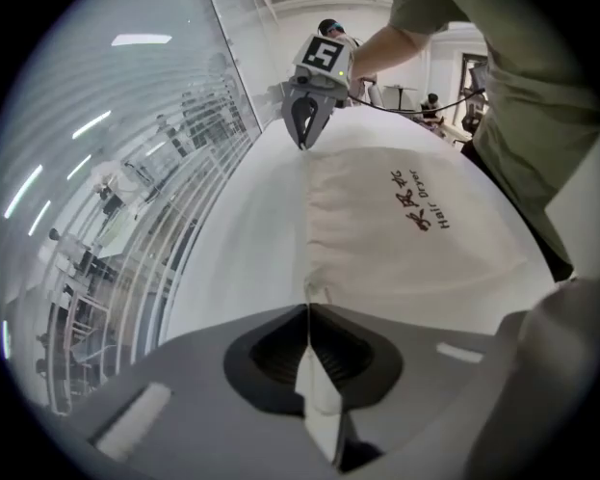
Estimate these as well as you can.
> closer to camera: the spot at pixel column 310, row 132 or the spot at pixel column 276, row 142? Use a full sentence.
Looking at the spot at pixel column 310, row 132 and the spot at pixel column 276, row 142, what sits nearer the lens is the spot at pixel column 310, row 132.
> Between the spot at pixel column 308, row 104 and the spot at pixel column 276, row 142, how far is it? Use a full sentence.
The spot at pixel column 308, row 104 lies at a distance from the spot at pixel column 276, row 142 of about 9.7 inches.
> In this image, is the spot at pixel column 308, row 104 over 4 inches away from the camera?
yes
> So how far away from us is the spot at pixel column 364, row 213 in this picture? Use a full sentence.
The scene depth at the spot at pixel column 364, row 213 is 7.2 inches.
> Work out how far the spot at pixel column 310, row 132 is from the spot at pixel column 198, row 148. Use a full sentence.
Going straight from the spot at pixel column 310, row 132 to the spot at pixel column 198, row 148 covers 10.4 inches.
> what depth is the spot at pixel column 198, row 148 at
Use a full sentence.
Along the camera's viewing axis, the spot at pixel column 198, row 148 is 10.6 inches out.
